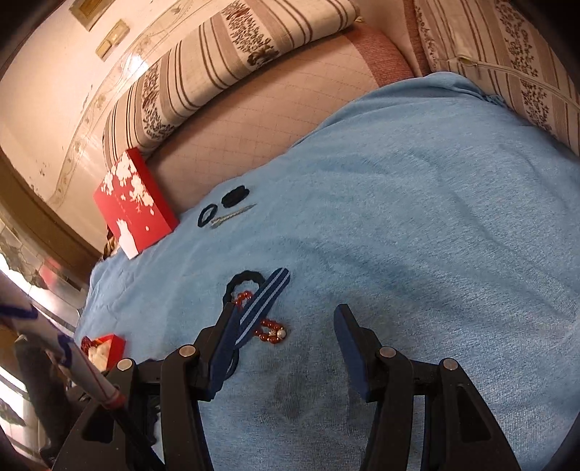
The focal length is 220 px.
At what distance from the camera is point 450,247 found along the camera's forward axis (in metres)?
0.134

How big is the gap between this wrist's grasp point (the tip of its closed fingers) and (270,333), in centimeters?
6.8

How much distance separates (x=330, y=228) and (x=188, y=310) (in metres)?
0.199

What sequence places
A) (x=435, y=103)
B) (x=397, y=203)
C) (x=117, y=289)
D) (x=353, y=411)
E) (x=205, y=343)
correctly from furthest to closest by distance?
(x=117, y=289) → (x=435, y=103) → (x=397, y=203) → (x=353, y=411) → (x=205, y=343)

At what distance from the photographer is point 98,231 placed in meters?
1.045

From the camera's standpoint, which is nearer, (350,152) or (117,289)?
(350,152)

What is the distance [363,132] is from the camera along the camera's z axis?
11.33 inches

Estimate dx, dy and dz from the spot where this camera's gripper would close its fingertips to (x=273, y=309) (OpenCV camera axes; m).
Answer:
(-0.013, 0.018, 0.070)

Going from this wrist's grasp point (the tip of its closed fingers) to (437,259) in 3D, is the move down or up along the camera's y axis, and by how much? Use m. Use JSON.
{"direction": "up", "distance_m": 0.030}

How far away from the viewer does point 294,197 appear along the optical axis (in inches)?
10.91

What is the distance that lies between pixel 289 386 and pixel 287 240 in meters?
0.144

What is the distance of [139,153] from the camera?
1.340 feet

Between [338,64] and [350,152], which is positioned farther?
[338,64]

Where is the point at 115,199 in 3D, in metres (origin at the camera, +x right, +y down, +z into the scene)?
(-0.451, -0.133, 0.448)

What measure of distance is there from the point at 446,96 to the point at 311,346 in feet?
1.380

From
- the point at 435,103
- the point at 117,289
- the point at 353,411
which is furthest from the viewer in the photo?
the point at 117,289

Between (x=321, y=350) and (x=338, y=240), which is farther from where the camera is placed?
(x=338, y=240)

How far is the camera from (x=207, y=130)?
42.3 cm

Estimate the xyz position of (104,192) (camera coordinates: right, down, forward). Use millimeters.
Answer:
(-496, -158, 442)

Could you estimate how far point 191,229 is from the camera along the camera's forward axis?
1.324 ft

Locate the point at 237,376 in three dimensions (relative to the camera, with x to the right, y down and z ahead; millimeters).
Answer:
(-45, 115, 176)

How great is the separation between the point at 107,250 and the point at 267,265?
0.861 m

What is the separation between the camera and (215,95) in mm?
365

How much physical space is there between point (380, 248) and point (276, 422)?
0.525 ft

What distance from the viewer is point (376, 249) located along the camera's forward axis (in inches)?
6.68

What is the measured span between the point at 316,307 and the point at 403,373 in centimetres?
11.5

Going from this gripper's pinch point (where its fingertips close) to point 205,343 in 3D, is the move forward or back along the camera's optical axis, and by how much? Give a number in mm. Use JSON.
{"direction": "back", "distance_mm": 46}
